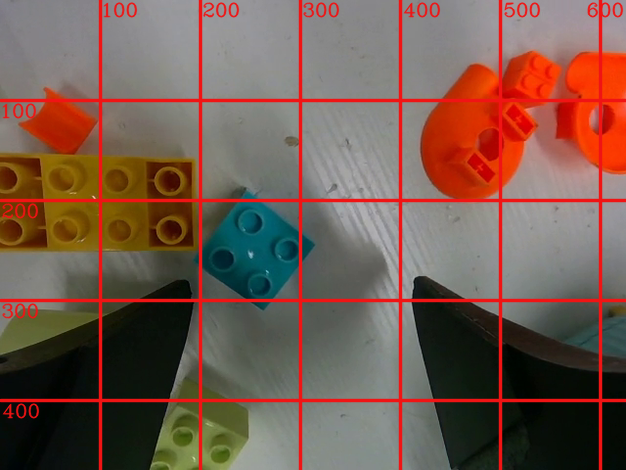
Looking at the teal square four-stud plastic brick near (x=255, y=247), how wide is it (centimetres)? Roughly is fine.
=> 3 centimetres
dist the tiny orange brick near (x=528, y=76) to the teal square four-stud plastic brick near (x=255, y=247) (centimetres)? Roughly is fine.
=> 13 centimetres
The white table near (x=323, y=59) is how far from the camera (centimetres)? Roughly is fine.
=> 15 centimetres
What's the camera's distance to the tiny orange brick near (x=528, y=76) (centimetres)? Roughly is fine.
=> 15 centimetres
